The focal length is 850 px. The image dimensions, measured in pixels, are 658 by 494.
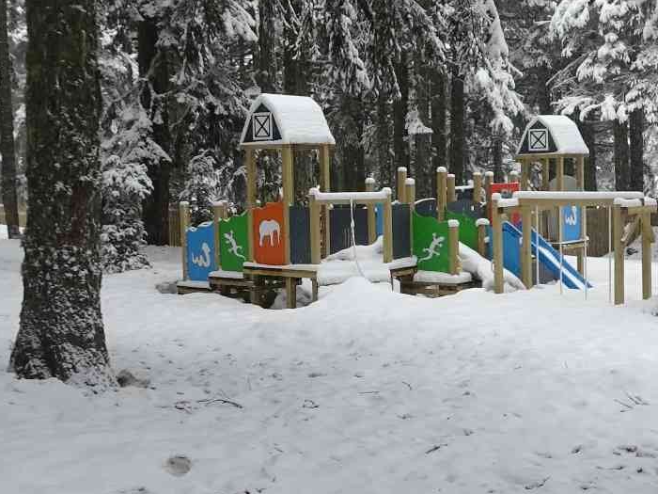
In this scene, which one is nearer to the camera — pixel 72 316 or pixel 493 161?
pixel 72 316

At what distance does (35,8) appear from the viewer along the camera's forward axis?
679 cm

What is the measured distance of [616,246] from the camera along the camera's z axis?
10.0 m

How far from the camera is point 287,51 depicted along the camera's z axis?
15902 mm

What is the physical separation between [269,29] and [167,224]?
19.5ft

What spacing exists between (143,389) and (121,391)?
0.73 feet

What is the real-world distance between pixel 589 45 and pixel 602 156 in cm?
1388

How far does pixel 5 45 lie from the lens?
23.0 meters

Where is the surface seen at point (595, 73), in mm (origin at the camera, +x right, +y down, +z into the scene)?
(6858, -4491, 21172)

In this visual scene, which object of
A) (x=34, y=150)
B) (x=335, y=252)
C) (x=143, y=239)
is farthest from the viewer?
(x=143, y=239)

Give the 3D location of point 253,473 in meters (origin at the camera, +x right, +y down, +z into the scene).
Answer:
(-0.42, 1.33, 5.19)

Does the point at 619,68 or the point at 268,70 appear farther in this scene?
the point at 619,68

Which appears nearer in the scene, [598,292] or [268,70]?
[598,292]

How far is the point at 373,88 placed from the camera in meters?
10.2

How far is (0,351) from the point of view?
858 cm

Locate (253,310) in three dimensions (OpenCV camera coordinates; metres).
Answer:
(-0.95, 0.85, 11.73)

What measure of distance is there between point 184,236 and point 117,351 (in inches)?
212

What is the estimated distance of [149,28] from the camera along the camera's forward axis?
54.6 feet

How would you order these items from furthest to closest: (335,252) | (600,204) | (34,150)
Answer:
(335,252), (600,204), (34,150)

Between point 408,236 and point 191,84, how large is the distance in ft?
17.6

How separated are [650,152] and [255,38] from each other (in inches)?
988

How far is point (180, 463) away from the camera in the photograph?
5348 mm

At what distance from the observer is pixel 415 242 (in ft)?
42.1
